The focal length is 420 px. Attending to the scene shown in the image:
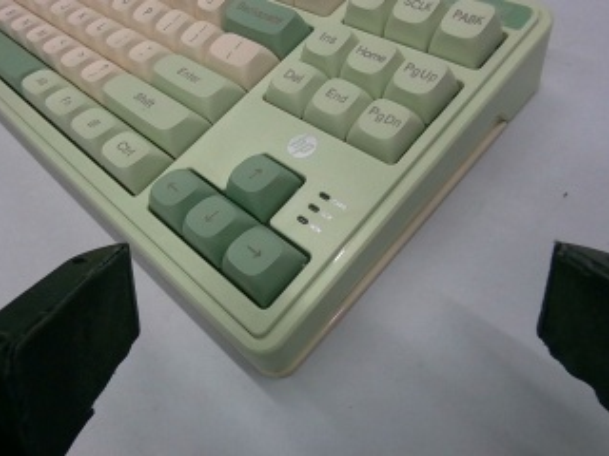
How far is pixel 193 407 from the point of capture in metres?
0.120

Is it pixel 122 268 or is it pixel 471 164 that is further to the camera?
pixel 471 164

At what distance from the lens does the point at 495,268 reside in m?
0.129

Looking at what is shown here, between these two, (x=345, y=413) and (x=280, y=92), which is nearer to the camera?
(x=345, y=413)

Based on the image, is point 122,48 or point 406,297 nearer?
point 406,297

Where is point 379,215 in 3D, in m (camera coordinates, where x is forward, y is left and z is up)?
(0.118, -0.021, 0.003)

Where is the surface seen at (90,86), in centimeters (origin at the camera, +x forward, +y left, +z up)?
(16.7, 8.8, 5.8)

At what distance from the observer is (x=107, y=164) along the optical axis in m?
0.145

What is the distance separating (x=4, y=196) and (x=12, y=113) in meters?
0.037

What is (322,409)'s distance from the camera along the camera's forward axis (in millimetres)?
115

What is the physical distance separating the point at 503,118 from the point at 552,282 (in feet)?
0.291

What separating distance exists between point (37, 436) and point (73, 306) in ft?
0.064

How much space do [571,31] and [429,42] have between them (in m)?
0.084

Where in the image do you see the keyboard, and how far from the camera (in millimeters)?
(276, 143), 138 millimeters

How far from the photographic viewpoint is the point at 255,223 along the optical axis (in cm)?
12.0

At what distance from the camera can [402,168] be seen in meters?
0.123

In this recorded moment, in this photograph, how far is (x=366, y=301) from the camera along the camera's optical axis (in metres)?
0.130

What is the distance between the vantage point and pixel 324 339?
0.125 meters
